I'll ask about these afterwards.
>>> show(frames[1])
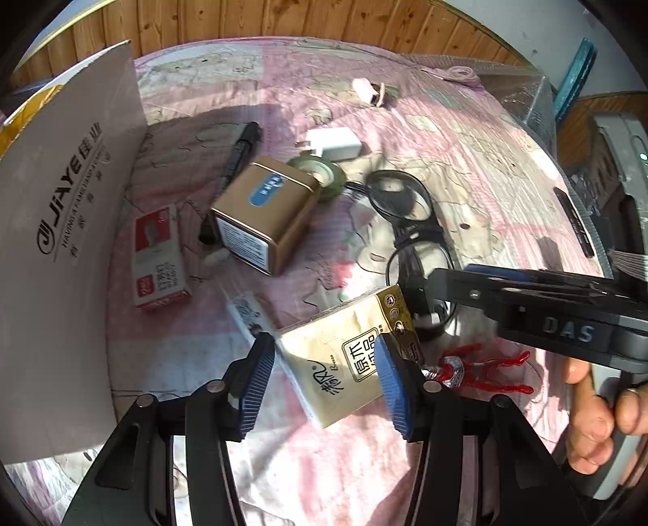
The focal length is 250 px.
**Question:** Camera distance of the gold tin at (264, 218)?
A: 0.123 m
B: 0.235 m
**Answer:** A: 0.123 m

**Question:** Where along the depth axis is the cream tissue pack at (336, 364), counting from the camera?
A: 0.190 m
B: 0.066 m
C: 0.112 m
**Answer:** C: 0.112 m

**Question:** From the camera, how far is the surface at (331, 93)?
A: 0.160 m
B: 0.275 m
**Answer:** B: 0.275 m

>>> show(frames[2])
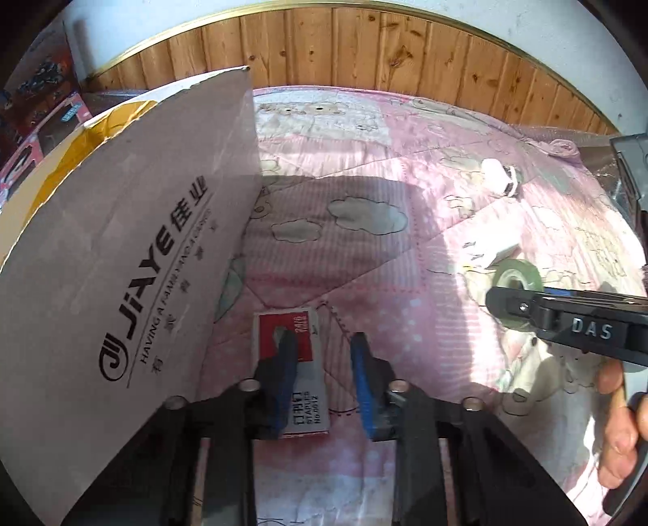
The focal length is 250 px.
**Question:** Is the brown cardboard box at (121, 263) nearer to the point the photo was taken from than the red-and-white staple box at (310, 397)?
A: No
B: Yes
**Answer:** B: Yes

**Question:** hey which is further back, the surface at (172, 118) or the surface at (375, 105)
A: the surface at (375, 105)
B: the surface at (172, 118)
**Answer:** A: the surface at (375, 105)

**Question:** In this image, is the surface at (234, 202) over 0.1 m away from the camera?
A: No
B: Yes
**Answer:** B: Yes

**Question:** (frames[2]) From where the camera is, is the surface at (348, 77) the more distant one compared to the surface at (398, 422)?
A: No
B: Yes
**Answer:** B: Yes

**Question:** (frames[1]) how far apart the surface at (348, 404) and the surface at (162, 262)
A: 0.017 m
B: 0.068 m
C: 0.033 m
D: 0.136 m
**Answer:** D: 0.136 m

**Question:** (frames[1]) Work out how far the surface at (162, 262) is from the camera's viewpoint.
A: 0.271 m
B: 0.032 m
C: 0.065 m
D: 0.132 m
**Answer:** D: 0.132 m

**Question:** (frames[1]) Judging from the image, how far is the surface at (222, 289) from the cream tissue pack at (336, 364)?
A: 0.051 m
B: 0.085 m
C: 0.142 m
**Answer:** B: 0.085 m

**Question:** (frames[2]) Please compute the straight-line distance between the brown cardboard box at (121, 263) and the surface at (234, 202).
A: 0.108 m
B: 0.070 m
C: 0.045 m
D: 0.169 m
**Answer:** A: 0.108 m

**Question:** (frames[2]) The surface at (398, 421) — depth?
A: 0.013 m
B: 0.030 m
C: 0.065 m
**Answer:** C: 0.065 m

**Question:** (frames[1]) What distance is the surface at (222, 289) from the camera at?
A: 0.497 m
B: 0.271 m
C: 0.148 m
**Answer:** C: 0.148 m

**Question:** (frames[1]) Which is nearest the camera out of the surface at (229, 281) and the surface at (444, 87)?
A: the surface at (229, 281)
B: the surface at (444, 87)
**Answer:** A: the surface at (229, 281)

